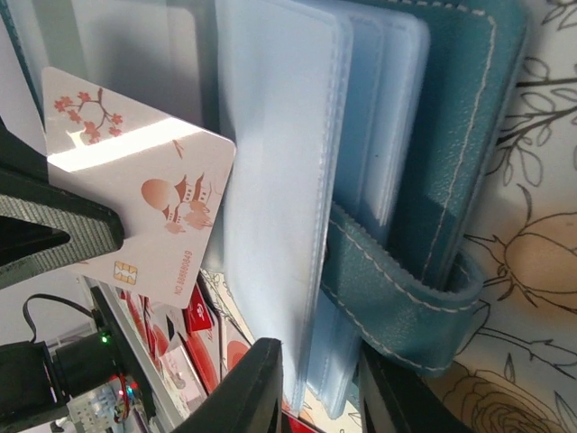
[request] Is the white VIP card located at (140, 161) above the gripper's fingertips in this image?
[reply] Yep.
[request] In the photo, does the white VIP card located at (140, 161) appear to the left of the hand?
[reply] Yep
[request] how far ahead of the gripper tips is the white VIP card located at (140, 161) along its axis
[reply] The along-axis distance from the fingertips to the white VIP card located at (140, 161) works out to 4.0cm.
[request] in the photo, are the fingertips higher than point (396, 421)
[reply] Yep.
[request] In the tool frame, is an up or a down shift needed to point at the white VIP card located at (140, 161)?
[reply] To aim directly at the white VIP card located at (140, 161), the end effector must shift, in its own frame, up.
